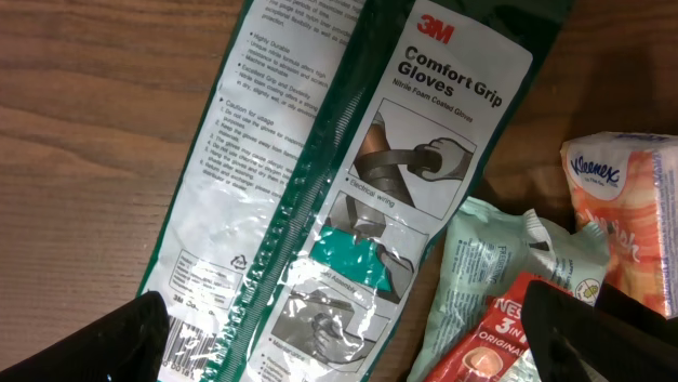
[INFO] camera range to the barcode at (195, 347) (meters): 0.19
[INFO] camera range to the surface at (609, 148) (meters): 0.15
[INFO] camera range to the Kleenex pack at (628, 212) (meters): 0.15
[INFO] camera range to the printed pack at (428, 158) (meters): 0.16
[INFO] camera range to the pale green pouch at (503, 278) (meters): 0.17
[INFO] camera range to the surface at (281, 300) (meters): 0.18
